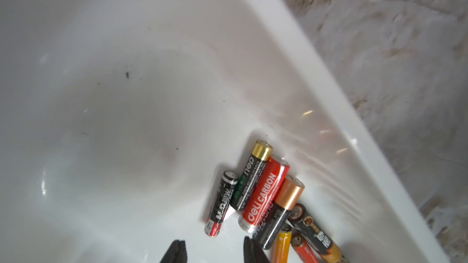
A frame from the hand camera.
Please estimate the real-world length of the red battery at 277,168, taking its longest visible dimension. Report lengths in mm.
51 millimetres.
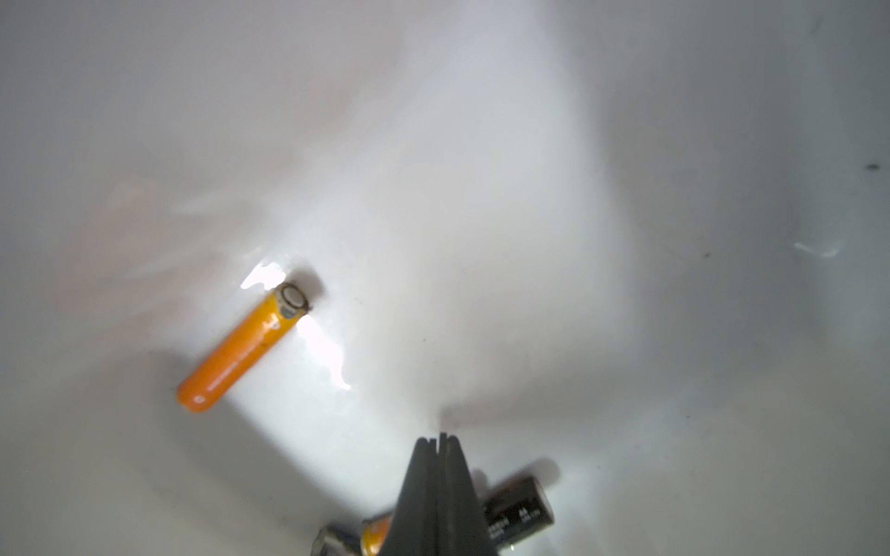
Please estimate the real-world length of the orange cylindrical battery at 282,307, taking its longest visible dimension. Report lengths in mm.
47 millimetres.
